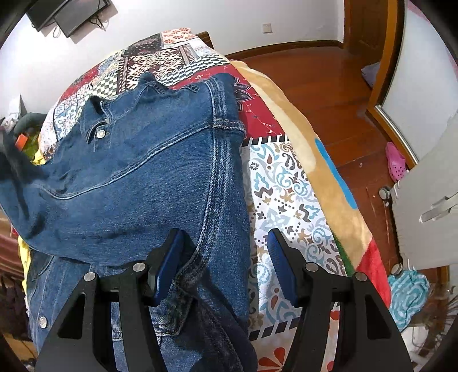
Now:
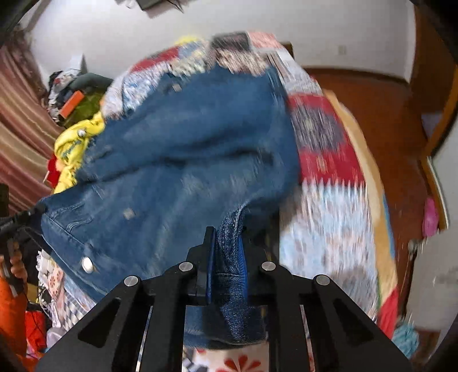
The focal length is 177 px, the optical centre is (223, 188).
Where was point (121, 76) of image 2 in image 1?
[52, 109]
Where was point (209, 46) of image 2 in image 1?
[122, 56]
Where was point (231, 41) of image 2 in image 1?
[144, 45]
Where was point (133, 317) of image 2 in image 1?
on the gripper
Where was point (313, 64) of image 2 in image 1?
[240, 49]
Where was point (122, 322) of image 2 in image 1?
on the gripper
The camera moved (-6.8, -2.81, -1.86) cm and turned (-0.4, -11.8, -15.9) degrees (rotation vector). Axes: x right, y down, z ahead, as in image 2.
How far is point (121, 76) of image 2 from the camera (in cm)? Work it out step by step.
In image 1: (52, 109)
Lens distortion: too large to triangulate
Depth: about 59.1 cm
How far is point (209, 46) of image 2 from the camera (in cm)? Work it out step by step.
In image 1: (122, 56)
Lens distortion: too large to triangulate
Depth: about 45.4 cm
